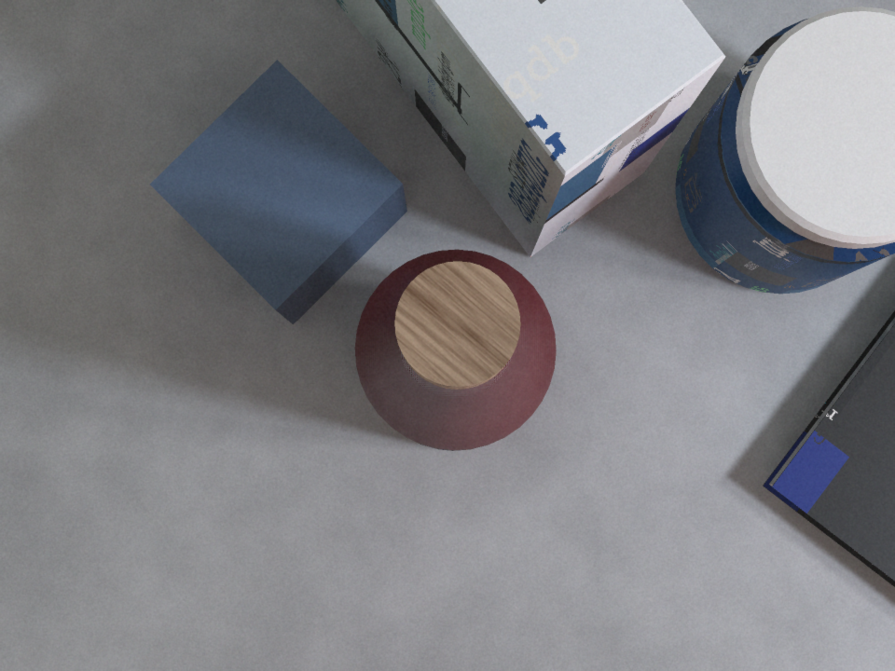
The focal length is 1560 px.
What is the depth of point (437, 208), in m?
0.607
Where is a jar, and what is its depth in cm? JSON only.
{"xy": [798, 157], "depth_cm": 48.0}
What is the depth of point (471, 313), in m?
0.372
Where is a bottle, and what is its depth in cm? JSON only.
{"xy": [455, 349], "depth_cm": 37.2}
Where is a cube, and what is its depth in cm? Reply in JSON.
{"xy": [283, 192], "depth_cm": 54.5}
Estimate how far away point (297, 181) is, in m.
0.545
